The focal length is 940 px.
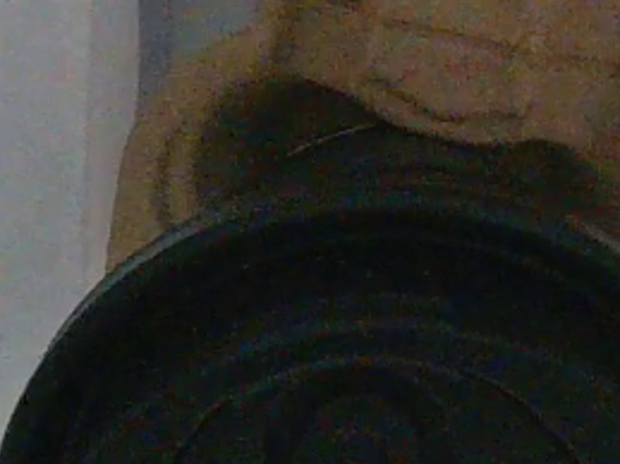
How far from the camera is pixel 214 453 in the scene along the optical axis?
0.302 feet

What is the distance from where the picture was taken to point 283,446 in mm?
93

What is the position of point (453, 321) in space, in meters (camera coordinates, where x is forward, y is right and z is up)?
(0.085, 0.013, -0.008)

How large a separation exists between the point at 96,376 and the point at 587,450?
49mm

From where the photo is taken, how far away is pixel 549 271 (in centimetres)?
9.4

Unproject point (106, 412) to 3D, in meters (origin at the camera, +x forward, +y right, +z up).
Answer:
(0.093, -0.019, -0.017)

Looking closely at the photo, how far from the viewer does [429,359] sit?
85mm

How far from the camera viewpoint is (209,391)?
8.8 cm

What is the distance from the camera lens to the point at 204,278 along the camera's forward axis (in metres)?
0.10

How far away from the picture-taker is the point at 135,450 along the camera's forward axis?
9.1 cm

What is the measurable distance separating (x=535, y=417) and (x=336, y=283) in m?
0.02

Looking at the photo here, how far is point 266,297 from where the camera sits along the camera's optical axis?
0.09 m

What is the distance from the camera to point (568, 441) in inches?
3.44

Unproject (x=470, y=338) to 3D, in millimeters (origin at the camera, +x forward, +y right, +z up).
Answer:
(84, 15, -10)

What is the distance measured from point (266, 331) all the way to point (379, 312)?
0.01 m
